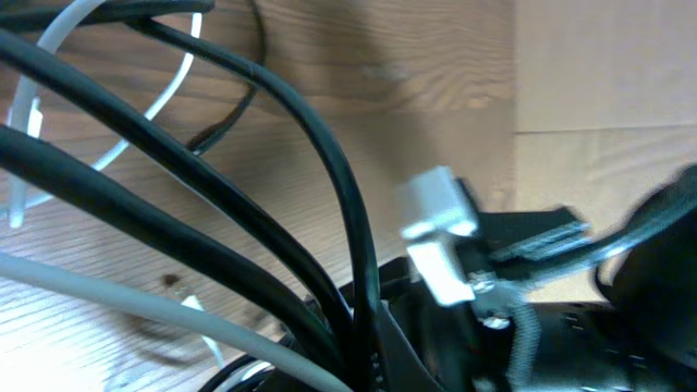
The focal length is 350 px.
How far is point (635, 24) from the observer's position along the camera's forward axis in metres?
0.64

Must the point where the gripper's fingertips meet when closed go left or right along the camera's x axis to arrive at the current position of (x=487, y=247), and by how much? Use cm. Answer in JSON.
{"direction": "right", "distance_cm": 4.4}

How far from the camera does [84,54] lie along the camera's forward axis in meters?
0.18

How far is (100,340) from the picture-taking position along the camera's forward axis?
197mm

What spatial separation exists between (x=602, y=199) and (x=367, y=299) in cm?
81.9

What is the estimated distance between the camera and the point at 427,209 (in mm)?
121

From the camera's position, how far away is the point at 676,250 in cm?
12.2

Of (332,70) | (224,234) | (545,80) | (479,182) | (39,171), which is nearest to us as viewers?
(39,171)

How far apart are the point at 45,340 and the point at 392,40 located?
15.36 inches

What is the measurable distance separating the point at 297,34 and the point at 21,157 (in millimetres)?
274

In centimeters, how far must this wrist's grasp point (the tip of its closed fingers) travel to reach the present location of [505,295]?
5.5

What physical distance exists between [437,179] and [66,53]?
0.19m

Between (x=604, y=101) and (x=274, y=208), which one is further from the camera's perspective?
(x=604, y=101)

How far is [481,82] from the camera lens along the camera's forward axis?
2.035 feet

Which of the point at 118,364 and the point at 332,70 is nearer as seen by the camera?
the point at 118,364

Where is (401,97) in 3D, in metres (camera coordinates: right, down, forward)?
(0.060, -0.118, 0.421)

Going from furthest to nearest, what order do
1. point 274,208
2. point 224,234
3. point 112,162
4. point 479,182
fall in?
point 479,182 → point 274,208 → point 224,234 → point 112,162

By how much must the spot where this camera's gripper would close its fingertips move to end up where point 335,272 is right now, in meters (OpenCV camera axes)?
(-0.014, 0.041, 0.254)

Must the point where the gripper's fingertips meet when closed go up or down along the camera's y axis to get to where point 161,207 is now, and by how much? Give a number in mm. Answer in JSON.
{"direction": "up", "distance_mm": 27}

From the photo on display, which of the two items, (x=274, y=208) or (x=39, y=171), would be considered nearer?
(x=39, y=171)

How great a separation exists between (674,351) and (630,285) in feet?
0.09

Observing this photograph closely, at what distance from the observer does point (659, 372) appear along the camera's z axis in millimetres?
143

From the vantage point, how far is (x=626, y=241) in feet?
0.42

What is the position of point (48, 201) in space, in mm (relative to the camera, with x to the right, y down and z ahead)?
(-151, 3, 175)

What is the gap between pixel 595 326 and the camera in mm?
153

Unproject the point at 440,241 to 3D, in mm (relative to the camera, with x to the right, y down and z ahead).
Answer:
(29, 14, 113)

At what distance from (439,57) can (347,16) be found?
0.20m
